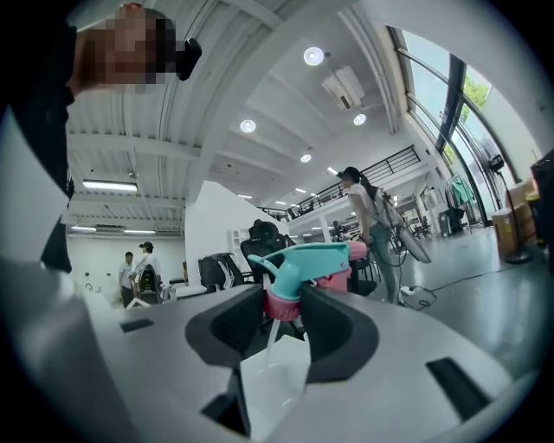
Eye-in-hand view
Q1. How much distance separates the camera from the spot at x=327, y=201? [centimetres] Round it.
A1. 667 centimetres

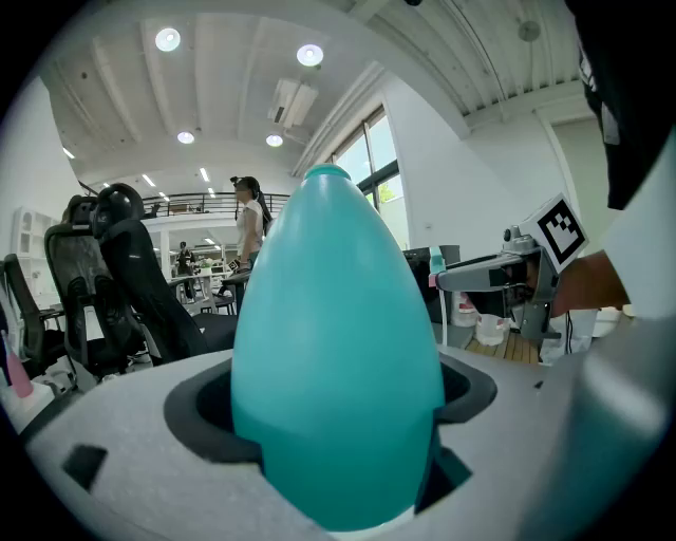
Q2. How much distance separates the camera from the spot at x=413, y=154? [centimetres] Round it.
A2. 225 centimetres

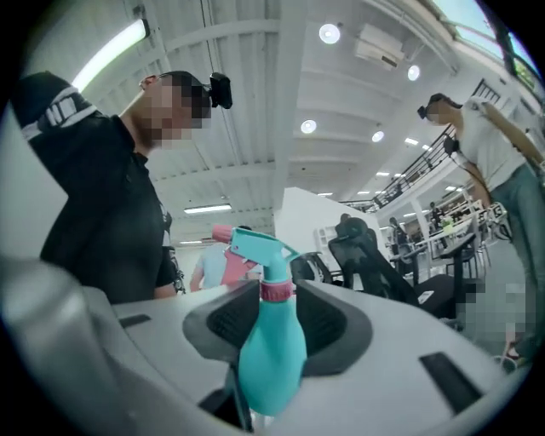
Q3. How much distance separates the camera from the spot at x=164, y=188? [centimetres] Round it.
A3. 212 centimetres

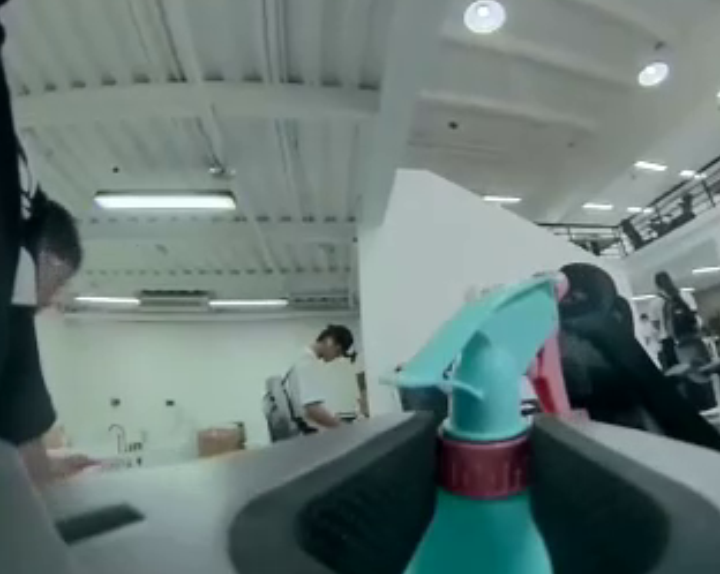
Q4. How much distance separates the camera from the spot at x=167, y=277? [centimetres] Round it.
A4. 513 centimetres

